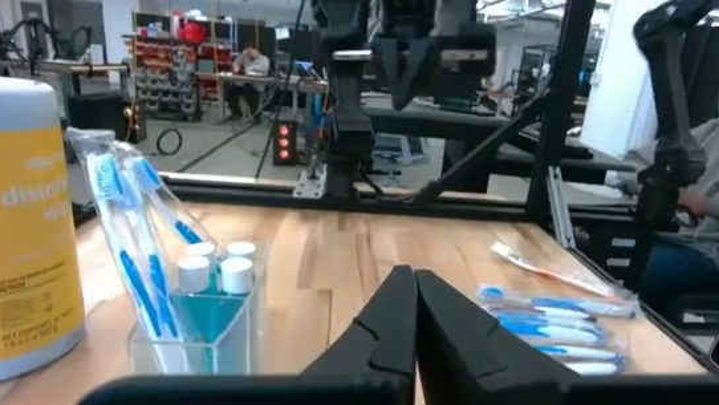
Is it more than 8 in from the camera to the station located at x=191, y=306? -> Yes
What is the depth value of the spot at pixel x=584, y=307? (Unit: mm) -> Approx. 500 mm
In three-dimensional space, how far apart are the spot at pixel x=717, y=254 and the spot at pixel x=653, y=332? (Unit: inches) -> Approx. 46.7 in
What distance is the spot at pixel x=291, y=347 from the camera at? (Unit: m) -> Approx. 0.398 m
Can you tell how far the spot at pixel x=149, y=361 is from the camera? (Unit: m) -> Approx. 0.289 m
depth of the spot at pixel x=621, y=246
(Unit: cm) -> Approx. 83.7 cm
